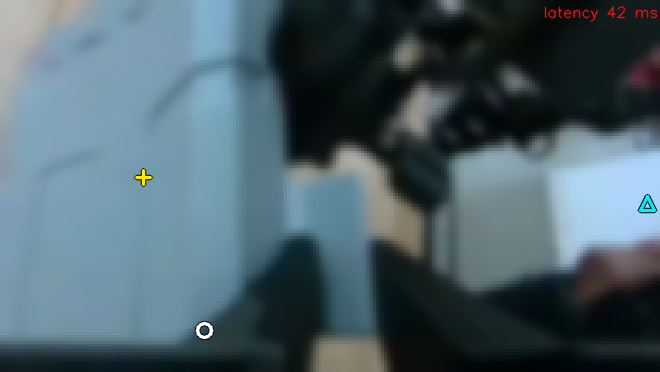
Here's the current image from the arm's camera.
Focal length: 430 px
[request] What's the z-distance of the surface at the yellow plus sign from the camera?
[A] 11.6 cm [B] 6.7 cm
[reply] [A] 11.6 cm
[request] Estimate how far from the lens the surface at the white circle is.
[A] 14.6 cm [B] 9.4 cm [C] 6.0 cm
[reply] [C] 6.0 cm
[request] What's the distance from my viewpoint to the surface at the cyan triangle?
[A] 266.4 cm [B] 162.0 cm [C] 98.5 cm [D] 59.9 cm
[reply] [A] 266.4 cm
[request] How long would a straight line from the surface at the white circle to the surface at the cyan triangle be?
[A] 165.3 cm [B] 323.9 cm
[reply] [B] 323.9 cm
